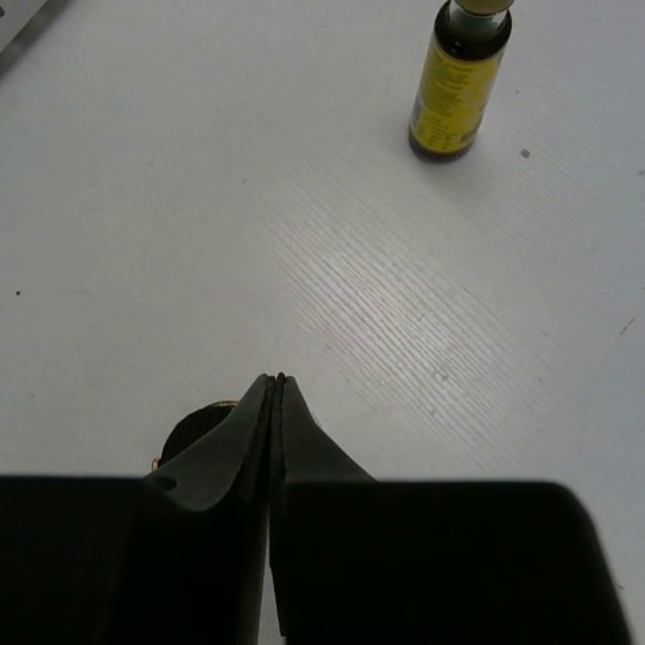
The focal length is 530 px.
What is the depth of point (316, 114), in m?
0.366
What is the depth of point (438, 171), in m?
0.350
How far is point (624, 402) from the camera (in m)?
0.315
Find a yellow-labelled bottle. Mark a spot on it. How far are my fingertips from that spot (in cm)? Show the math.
Where the fingertips would meet: pixel (276, 389), depth ≈ 14.9 cm
Yellow-labelled bottle: pixel (473, 27), depth ≈ 23.8 cm
Ahead = object depth - fingertip depth = 23.8 - 14.9 = 8.9 cm
Right of the fingertips ≈ 8.6 cm
Down from the fingertips ≈ -15.5 cm
Distance = √(ahead² + right² + down²) = √(8.9² + 8.6² + (-15.5)²) = 19.8 cm
